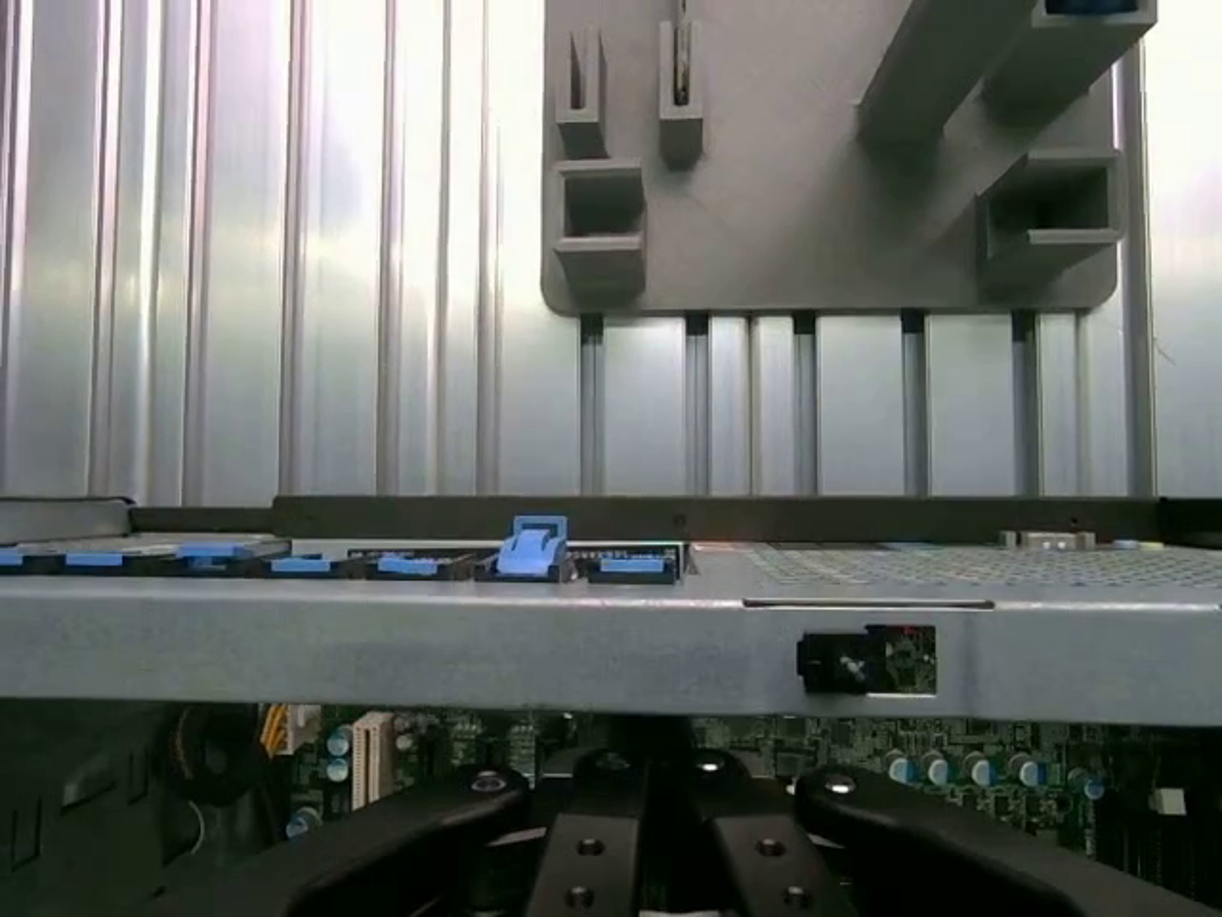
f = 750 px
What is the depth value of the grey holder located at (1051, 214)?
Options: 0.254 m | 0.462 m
0.254 m
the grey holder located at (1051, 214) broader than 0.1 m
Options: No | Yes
No
